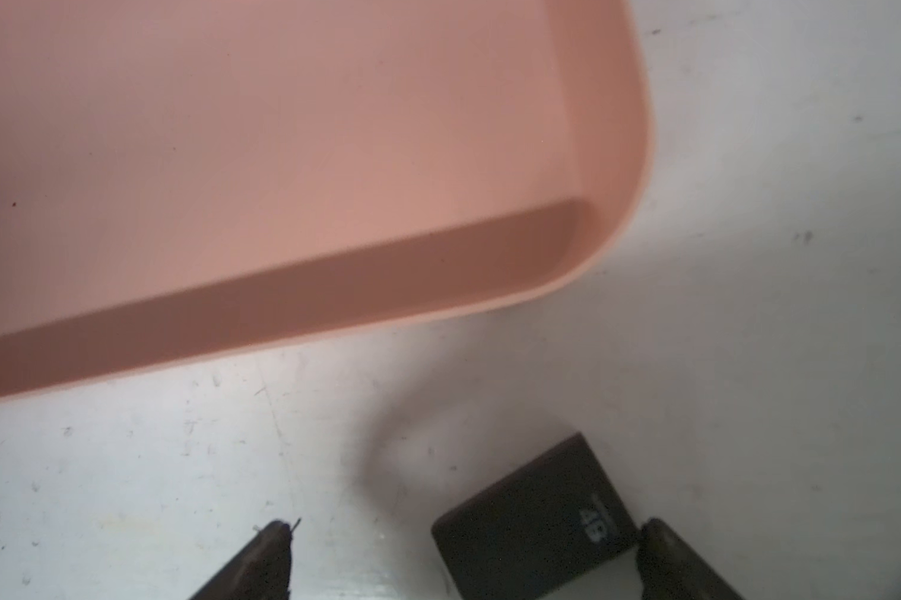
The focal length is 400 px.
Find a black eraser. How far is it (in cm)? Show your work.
Location: (548, 522)
Endpoints: (452, 577), (611, 486)
Span in the image = √((611 - 452)² + (577 - 486)²) = 183 px
Actual span ≈ 4.5 cm
Depth = focal length · actual span / span in the image = 400 · 4.5 / 183 = 9.8 cm
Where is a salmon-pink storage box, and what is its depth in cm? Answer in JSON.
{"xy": [196, 166], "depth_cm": 13.4}
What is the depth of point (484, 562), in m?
0.099
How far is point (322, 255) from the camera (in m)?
0.121
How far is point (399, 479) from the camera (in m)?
0.114
